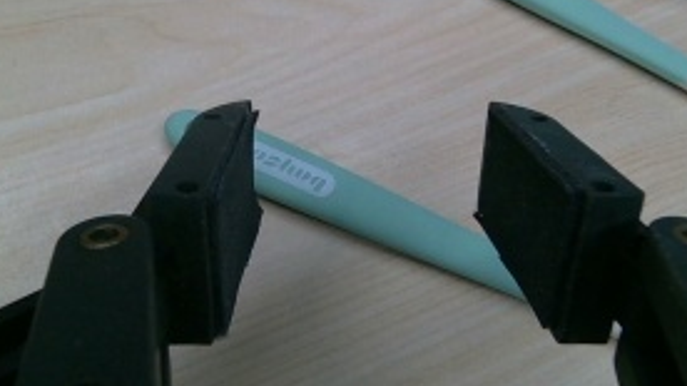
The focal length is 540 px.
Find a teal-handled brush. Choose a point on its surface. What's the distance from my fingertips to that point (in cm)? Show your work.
Where the fingertips would meet: at (381, 156), depth ≈ 11.2 cm
Teal-handled brush: at (299, 178), depth ≈ 13.3 cm
Forward = object depth − fingertip depth = 13.3 − 11.2 = 2.1 cm
Right of the fingertips ≈ -1.8 cm
Down from the fingertips ≈ 0.6 cm
Distance = √(forward² + right² + down²) = √(2.1² + (-1.8)² + 0.6²) = 2.8 cm
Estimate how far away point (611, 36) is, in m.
0.169
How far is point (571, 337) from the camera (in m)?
0.082
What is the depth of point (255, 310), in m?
0.123
